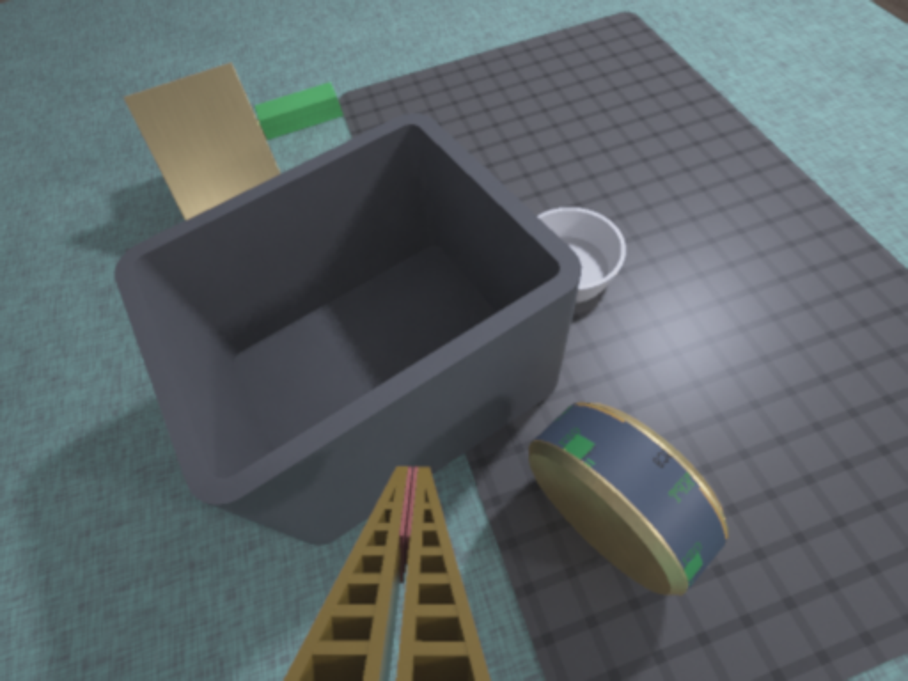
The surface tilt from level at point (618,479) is 5 degrees.
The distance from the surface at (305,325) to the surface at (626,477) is 22.4cm.
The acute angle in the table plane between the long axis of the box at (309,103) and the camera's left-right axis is 21 degrees.
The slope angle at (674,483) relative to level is 16 degrees.
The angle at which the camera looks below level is 60 degrees.
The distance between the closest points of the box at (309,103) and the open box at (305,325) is 18.1cm.
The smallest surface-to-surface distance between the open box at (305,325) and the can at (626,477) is 2.4cm.
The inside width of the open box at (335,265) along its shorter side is 12.7cm.
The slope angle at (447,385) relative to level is 90 degrees.
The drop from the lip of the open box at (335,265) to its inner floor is 9.8cm.
